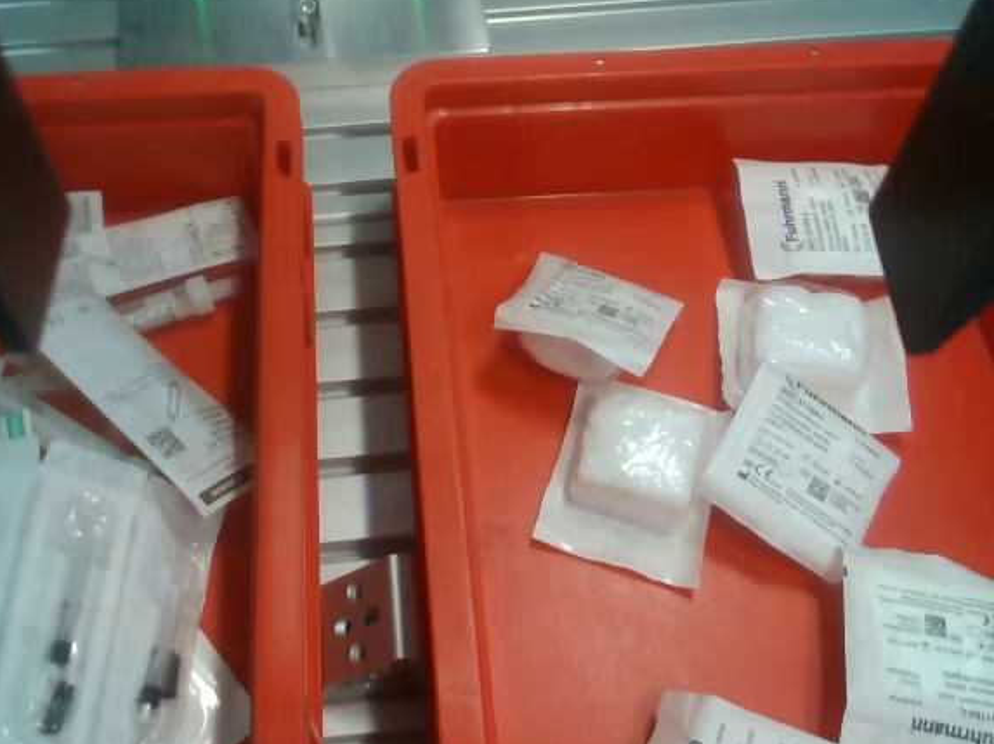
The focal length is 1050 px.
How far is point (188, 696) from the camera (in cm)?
39.5
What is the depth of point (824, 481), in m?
0.44
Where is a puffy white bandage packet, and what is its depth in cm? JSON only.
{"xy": [583, 323], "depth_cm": 45.7}
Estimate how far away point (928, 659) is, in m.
0.40
